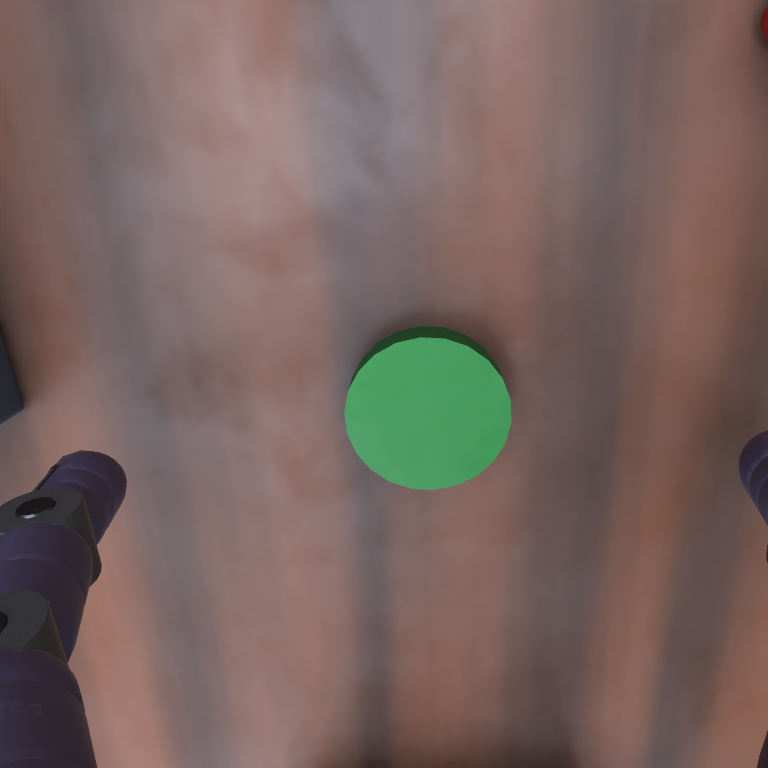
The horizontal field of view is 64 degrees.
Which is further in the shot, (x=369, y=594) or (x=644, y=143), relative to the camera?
(x=369, y=594)

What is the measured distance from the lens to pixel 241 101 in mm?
141

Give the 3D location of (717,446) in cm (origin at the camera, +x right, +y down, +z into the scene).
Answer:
(8.9, 1.7, 16.5)

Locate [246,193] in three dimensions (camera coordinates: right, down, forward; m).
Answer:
(-0.033, -0.046, 0.148)

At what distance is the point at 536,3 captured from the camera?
13.1cm

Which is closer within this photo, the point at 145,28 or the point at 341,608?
the point at 145,28

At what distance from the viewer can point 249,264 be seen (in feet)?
0.507

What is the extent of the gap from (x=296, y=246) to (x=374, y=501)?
2.92 inches

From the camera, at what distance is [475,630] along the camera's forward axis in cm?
19.2

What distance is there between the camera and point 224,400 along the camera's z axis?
0.168m

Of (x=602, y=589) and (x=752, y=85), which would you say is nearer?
(x=752, y=85)

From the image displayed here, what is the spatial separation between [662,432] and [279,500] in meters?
0.107

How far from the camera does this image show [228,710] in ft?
0.687

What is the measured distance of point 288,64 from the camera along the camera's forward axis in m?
0.138

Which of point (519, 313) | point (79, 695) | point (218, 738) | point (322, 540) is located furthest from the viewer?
point (218, 738)

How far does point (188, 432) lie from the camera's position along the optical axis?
0.172 m

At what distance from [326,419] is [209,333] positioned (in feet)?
0.126

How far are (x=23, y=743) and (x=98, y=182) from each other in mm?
124

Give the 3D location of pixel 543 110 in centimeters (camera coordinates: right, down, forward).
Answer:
(3.6, -6.1, 13.8)

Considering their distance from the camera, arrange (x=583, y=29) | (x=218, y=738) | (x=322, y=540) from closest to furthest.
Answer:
(x=583, y=29) → (x=322, y=540) → (x=218, y=738)

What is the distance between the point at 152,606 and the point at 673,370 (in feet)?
0.553

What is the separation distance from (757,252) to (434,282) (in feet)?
0.251

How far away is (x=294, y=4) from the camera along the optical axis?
0.134 metres
